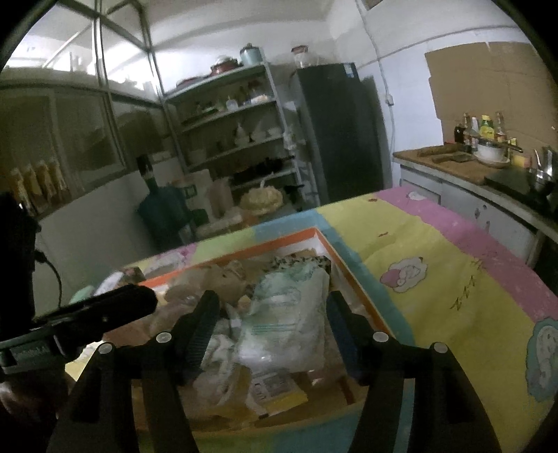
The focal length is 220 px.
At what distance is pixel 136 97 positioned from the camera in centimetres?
115.8

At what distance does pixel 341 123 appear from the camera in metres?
1.605

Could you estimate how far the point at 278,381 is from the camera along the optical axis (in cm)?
12.3

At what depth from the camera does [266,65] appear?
144.3 cm

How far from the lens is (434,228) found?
0.251m

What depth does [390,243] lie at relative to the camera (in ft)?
0.855

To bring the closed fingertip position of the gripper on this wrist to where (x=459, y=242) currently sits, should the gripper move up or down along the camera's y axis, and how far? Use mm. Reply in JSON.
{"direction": "up", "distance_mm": 31}

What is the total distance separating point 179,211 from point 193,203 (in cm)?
31.4

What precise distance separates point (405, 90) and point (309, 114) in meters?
0.855

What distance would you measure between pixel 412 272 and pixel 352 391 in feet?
0.485

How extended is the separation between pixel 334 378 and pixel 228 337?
3.40 inches

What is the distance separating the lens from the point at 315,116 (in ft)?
5.122

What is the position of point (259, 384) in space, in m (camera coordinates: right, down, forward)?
(-0.011, 0.100, 0.122)

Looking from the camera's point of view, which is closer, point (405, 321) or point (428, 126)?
point (405, 321)

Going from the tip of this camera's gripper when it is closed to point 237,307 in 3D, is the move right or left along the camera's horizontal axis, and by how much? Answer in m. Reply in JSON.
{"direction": "left", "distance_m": 0.035}

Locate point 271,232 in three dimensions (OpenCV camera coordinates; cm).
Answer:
(-0.7, -1.0, 40.0)

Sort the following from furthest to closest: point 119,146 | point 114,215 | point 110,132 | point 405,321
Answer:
point 119,146
point 110,132
point 114,215
point 405,321

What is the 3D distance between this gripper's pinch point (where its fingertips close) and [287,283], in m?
0.026

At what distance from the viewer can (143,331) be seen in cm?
16.5

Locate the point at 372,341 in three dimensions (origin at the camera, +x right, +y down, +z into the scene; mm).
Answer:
(39, 41, 72)

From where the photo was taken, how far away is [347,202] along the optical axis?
42.0 cm

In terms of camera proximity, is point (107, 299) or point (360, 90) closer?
point (107, 299)

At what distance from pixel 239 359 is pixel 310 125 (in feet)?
6.182

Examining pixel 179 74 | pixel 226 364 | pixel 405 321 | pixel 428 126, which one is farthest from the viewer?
pixel 179 74

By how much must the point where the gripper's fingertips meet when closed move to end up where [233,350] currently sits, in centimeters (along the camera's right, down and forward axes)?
(-3.1, 4.5, 0.9)

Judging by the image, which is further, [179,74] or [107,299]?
[179,74]

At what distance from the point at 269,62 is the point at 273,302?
96.58 inches
